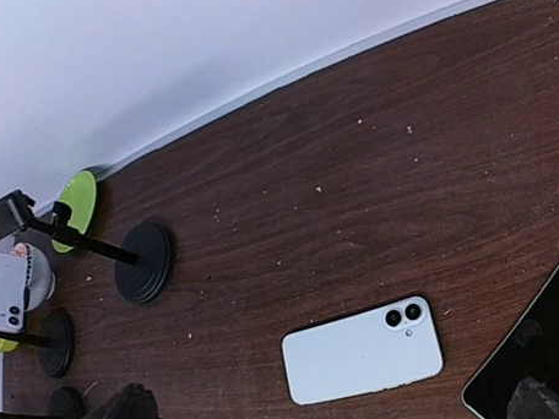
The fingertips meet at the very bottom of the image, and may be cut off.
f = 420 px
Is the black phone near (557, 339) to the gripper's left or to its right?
right
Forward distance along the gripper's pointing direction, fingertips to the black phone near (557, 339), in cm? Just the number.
14.3
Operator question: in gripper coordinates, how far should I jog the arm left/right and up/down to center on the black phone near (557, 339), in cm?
17.9 right and 13.1 down
